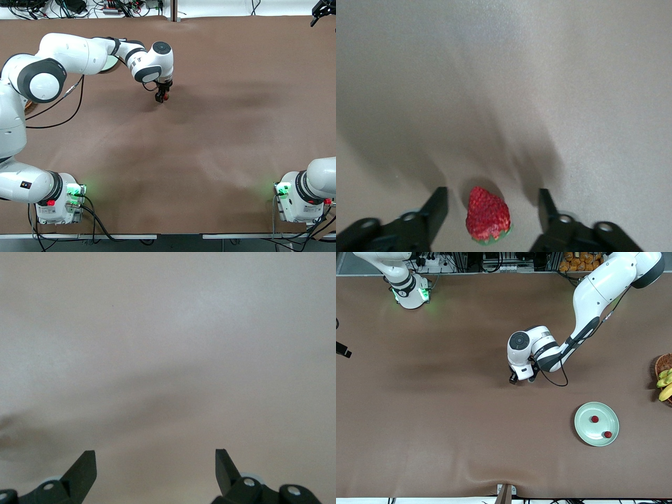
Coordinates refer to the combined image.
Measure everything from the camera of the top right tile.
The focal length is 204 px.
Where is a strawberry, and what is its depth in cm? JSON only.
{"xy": [487, 215], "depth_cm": 13.5}
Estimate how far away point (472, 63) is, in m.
0.141
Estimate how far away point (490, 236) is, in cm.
13.3
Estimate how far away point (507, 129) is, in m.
0.147
